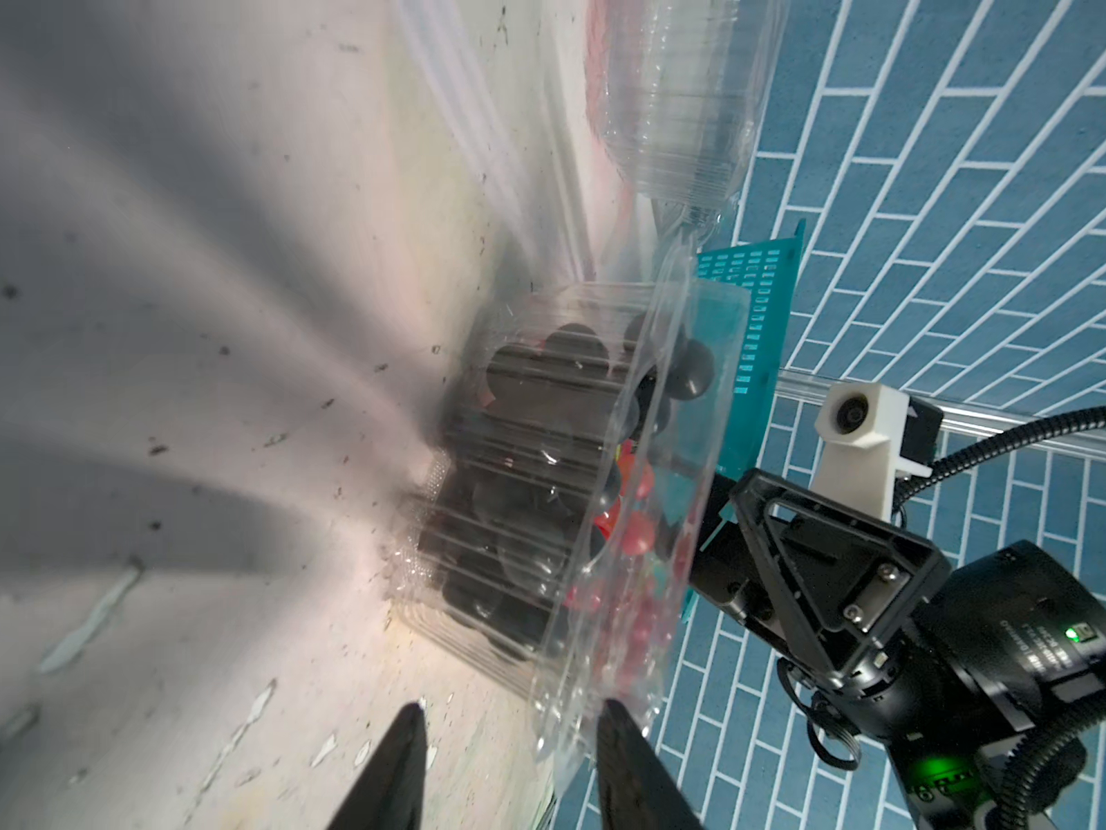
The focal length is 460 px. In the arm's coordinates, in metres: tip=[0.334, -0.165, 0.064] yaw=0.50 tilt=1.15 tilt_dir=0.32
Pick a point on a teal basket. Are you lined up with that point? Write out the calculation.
Teal basket: at (760, 266)
Going straight down, the gripper lands at: (321, 609)
Error right in the image ≈ 0.405 m
Error up in the image ≈ -0.023 m (measured in the arm's xy plane; from this camera angle, the point appears above the landing spot)
Image right, in the arm's axes = (cos(yaw), sin(yaw)) = (cos(0.50), sin(0.50)) = (0.878, 0.479)
Image up, in the arm's axes = (-sin(yaw), cos(yaw)) = (-0.479, 0.878)
Move = error right · image right + error up · image up = 0.405 · (0.878, 0.479) + (-0.023) · (-0.479, 0.878) = (0.367, 0.174) m
Target = tip + move = (0.334, -0.165) + (0.367, 0.174) = (0.701, 0.009) m
Distance to move = √(0.367² + 0.174²) = 0.406 m
Lined up (within 0.02 m)? 0.406 ≥ 0.02, so no
